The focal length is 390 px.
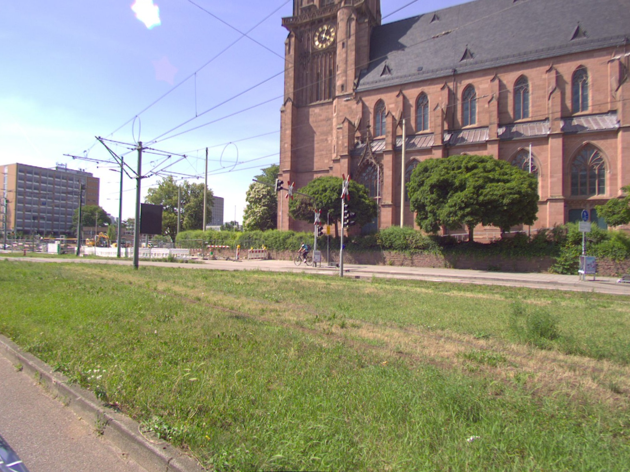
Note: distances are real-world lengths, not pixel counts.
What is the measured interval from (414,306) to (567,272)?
19.1 metres

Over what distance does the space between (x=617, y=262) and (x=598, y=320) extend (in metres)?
18.0

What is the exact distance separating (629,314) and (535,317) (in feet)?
14.4

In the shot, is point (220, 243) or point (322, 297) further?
point (220, 243)

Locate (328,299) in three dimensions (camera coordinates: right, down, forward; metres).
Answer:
(0.41, 1.88, 11.90)

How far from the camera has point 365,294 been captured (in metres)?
13.5

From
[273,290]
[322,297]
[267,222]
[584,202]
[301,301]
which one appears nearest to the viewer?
[301,301]

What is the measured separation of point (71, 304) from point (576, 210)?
40.3 meters

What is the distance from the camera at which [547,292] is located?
16.9 metres

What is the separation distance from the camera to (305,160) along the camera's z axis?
5424 centimetres

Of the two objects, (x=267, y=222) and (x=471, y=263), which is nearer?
(x=471, y=263)

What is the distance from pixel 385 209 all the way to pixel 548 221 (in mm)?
14623

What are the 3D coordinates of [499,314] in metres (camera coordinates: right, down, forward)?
(4.34, 1.81, 9.53)

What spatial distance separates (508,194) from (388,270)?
32.2 ft

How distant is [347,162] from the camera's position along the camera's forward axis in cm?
4450

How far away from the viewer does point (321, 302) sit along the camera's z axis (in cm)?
1124

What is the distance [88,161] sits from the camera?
20023 mm

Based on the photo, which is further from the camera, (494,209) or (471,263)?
(471,263)

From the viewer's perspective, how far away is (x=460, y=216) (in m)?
25.5

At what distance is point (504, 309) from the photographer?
1073cm

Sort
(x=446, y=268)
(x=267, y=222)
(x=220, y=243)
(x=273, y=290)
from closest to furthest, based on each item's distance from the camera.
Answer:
(x=273, y=290) < (x=446, y=268) < (x=220, y=243) < (x=267, y=222)

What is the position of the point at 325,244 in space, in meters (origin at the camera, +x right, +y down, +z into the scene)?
(0.89, 0.76, 36.84)

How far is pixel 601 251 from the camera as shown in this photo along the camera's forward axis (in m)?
23.8
